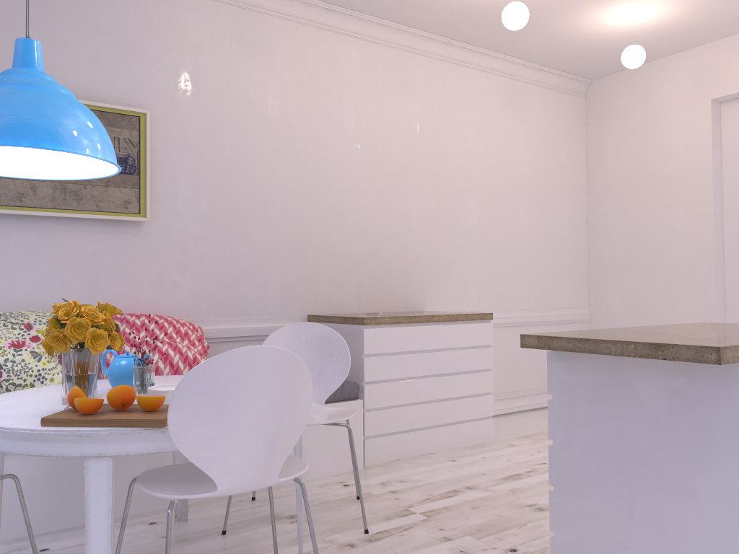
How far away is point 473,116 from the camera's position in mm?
5143

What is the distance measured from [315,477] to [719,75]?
4297mm

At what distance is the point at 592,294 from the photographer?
590 centimetres

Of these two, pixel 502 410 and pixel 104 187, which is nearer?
pixel 104 187

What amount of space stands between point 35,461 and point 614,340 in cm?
231

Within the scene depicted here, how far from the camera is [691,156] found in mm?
5148

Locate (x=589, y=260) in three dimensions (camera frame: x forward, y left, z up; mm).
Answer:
(5929, -2043, 150)

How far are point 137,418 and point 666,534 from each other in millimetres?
1529

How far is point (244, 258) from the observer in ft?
13.1

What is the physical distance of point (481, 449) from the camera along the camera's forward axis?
400 cm

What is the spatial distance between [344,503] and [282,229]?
1846mm

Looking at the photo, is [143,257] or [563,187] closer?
[143,257]

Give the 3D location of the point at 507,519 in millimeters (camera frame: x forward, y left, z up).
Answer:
(2769, -598, -1047)

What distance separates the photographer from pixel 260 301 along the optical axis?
4044 mm

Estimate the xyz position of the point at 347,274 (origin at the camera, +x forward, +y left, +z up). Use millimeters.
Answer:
(4423, 152, 17)

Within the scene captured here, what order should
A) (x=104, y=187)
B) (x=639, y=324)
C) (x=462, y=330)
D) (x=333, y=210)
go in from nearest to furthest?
(x=104, y=187), (x=462, y=330), (x=333, y=210), (x=639, y=324)

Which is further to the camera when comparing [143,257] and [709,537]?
[143,257]

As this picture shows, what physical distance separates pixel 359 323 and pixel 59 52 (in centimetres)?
218

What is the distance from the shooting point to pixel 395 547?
8.12 ft

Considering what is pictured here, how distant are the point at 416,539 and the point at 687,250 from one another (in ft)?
12.3

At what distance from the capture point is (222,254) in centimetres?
391

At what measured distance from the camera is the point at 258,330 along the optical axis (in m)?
4.01

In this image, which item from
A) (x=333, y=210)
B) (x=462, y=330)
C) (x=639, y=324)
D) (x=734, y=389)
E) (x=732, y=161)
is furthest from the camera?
(x=639, y=324)
